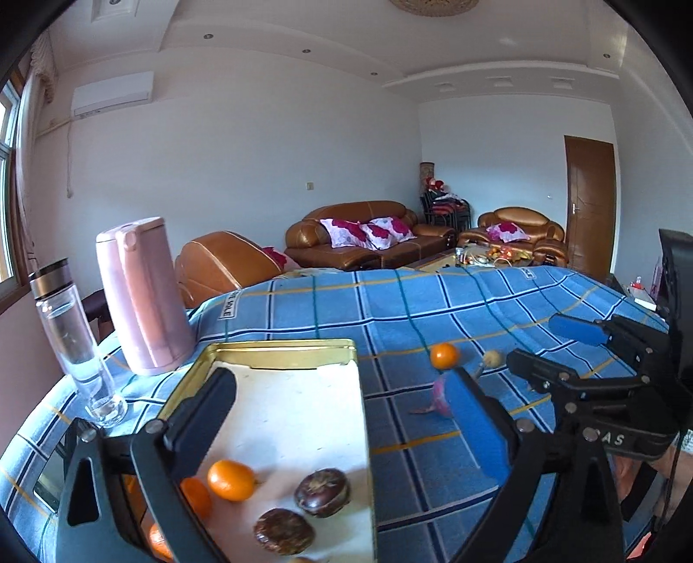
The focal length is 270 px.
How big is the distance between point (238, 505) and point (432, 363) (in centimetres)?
27.4

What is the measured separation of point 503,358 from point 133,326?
530 millimetres

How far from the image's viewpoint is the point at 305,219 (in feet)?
9.22

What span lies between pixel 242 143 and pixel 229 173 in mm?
341

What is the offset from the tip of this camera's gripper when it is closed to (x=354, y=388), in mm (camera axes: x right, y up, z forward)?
(18, -71, 161)

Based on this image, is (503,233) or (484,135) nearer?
(503,233)

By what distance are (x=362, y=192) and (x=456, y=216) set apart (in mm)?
1473

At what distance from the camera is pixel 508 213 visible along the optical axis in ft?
10.20

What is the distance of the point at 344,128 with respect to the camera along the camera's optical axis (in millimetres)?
2930

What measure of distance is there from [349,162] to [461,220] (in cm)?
193.1

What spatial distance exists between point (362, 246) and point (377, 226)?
48.5cm

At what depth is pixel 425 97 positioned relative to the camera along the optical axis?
3.42m

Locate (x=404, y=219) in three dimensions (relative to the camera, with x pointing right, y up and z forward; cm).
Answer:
(90.9, 105.1, 346.3)

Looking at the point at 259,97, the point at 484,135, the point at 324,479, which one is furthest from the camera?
the point at 484,135

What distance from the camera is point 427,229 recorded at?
336.5 cm

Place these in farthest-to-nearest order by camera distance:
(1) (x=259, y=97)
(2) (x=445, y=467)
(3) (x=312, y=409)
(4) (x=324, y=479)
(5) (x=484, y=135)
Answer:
(5) (x=484, y=135), (1) (x=259, y=97), (3) (x=312, y=409), (2) (x=445, y=467), (4) (x=324, y=479)

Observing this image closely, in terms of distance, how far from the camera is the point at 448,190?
3.98 meters

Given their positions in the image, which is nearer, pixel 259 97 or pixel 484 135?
pixel 259 97

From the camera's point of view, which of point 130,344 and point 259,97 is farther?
point 259,97

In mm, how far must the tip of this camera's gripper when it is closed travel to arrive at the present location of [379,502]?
138

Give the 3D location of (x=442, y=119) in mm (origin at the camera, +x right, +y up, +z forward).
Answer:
(1791, 3046, 3571)

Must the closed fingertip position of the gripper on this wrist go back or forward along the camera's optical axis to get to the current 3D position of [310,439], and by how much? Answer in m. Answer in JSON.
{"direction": "forward", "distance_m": 0.097}

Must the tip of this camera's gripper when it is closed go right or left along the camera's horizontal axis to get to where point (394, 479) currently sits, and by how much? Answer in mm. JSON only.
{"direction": "right", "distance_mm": 48}

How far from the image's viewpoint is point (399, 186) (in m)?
3.84

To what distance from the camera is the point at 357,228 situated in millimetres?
2607

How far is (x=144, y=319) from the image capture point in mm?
261

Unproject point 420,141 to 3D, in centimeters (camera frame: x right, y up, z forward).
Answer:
(145.8, 275.7, 399.2)
